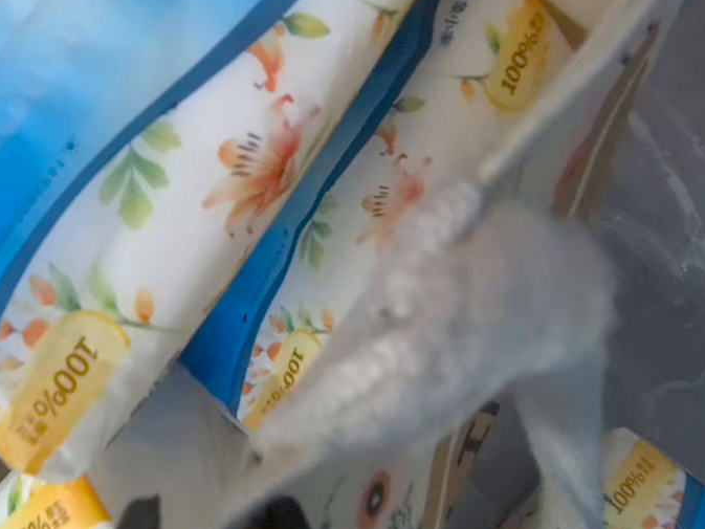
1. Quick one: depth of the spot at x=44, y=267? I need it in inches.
5.1 inches
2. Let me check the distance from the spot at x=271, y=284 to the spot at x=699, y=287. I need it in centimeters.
25.1 centimeters
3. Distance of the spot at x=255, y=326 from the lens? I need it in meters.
0.165 meters
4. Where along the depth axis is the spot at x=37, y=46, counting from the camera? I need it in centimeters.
12.7 centimeters
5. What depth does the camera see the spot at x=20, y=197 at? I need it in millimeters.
128 millimeters
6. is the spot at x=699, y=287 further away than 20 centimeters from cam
yes
